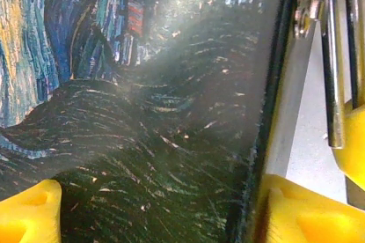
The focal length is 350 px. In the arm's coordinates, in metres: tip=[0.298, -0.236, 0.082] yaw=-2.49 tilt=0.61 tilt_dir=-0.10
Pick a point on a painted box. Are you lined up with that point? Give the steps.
Painted box: pixel (95, 38)
Spot straight below the gripper: (162, 200)
Gap right in the image ≈ -0.006 m
Gap up in the image ≈ 0.043 m
Image right, in the arm's axes = (cos(yaw), sin(yaw)) = (cos(-2.49), sin(-2.49)) = (-0.795, -0.606)
Image up, in the arm's axes = (-sin(yaw), cos(yaw)) = (0.606, -0.795)
Move = gap right × image right + gap up × image up = -0.006 × (-0.795, -0.606) + 0.043 × (0.606, -0.795) = (0.031, -0.031) m
Target = tip + move = (0.298, -0.236) + (0.031, -0.031) = (0.329, -0.267) m
Length of the move = √(0.031² + (-0.031)²) = 0.044 m
Lined up (within 0.02 m)? 0.044 ≥ 0.02, so no
